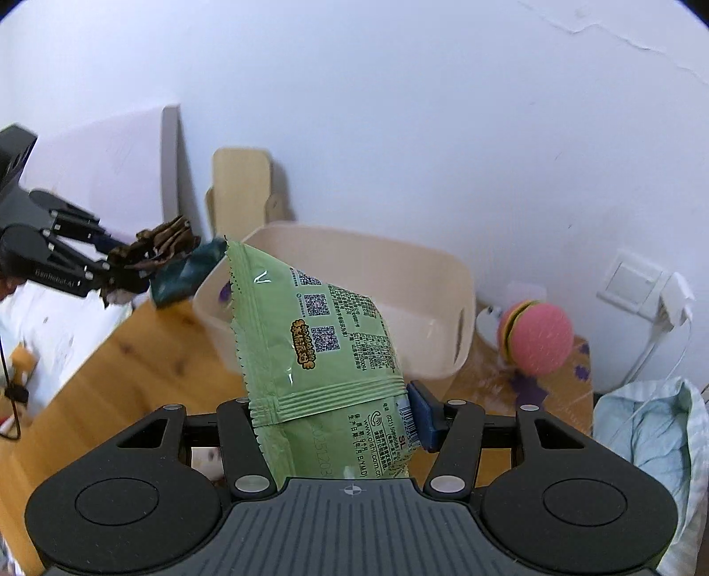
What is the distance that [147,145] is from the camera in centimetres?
50.0

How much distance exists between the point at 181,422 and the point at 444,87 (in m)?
0.423

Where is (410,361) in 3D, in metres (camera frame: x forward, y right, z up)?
(0.415, 0.075, -0.064)

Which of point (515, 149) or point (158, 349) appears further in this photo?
point (158, 349)

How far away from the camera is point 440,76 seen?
0.320m

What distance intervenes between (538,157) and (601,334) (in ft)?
0.995

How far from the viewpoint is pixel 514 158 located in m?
0.347

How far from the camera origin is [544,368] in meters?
0.330

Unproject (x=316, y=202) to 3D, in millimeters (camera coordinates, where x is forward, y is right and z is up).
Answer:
(518, -57, 176)

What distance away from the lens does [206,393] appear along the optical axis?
375 millimetres

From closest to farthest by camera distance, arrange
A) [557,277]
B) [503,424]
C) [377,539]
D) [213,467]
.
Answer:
[377,539]
[503,424]
[213,467]
[557,277]

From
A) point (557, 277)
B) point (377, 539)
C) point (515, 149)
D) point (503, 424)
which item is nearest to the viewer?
point (377, 539)

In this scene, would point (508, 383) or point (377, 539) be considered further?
point (508, 383)

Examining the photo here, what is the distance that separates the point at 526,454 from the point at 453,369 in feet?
0.701

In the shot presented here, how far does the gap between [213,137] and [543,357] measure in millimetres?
617

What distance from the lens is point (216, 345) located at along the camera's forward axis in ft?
1.144

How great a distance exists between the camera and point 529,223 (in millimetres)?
391

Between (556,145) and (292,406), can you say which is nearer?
(292,406)

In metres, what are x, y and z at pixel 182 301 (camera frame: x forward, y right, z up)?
(0.494, -0.274, 0.015)

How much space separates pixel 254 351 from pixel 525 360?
1.088 ft

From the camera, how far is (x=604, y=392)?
1.609 feet

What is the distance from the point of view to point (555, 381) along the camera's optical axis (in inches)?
15.42

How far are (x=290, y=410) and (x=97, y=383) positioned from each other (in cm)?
44.9
